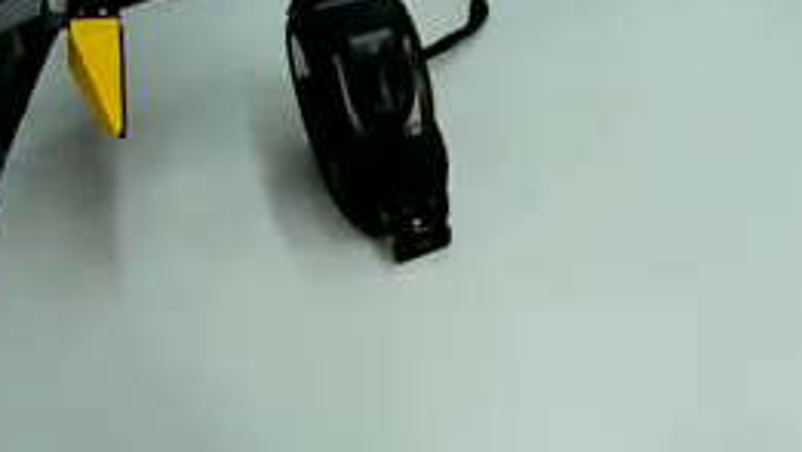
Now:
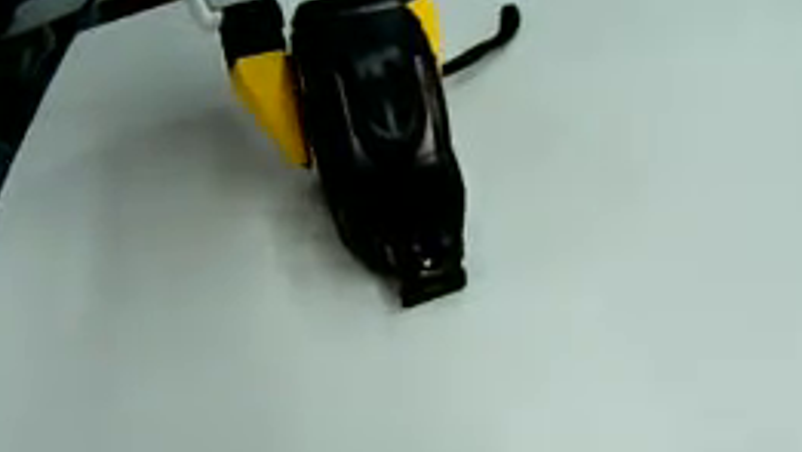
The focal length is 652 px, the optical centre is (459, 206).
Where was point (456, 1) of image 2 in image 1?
out of view
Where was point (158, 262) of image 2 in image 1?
[162, 235]
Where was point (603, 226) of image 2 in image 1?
[573, 189]
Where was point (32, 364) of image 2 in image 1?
[46, 333]
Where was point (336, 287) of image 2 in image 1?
[333, 249]
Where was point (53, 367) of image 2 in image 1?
[67, 334]
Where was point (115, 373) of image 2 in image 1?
[129, 335]
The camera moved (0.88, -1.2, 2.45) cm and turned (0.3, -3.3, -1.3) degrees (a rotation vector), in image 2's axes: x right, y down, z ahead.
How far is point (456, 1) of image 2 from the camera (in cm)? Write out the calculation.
In image 1: out of view, so can't triangulate
Depth by eye ≈ 43.5 cm
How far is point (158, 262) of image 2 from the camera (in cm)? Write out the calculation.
In image 1: (162, 235)
Lens distortion: too large to triangulate
Depth by eye ≈ 24.7 cm
